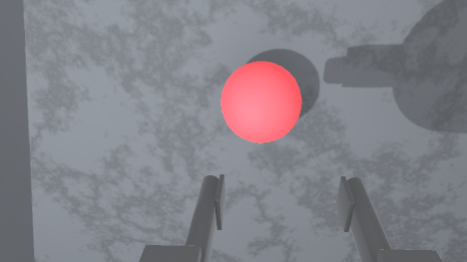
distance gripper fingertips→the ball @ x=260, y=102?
around 10.3 centimeters
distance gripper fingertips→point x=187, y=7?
around 19.2 centimeters
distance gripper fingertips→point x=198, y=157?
around 20.0 centimeters
